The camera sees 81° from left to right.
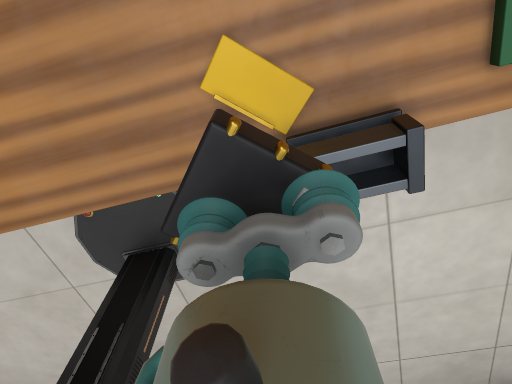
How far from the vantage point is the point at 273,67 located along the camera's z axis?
0.344 metres

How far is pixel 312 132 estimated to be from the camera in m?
0.371

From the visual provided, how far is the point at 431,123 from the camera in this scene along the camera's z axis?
0.376 meters

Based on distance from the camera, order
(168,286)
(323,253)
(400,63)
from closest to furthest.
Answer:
(323,253)
(400,63)
(168,286)

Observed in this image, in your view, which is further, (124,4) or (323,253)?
(124,4)

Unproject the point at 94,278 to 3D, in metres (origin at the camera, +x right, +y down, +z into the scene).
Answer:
(-0.929, 0.497, 1.737)

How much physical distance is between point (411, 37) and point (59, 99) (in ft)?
1.367

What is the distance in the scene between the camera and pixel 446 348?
199.2 centimetres

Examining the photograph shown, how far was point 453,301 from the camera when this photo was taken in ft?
5.786

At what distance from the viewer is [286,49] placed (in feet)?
1.107

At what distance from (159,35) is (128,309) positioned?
92.4 centimetres

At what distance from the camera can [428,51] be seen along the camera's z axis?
0.335m

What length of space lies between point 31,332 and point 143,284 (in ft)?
5.096

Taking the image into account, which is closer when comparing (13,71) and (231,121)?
(231,121)

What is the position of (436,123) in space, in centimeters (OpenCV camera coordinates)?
(22.5, -8.5, 37.6)

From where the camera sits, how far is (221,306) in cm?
6.3

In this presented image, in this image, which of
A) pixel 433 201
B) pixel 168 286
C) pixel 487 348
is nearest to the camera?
pixel 168 286

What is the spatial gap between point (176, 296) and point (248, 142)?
1861 mm

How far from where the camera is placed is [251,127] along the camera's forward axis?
0.127 metres

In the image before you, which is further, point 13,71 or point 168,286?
point 168,286

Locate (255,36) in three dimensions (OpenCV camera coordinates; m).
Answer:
(-0.001, -0.171, 0.332)

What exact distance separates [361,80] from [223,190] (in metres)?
0.294

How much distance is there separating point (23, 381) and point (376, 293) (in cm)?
269.9
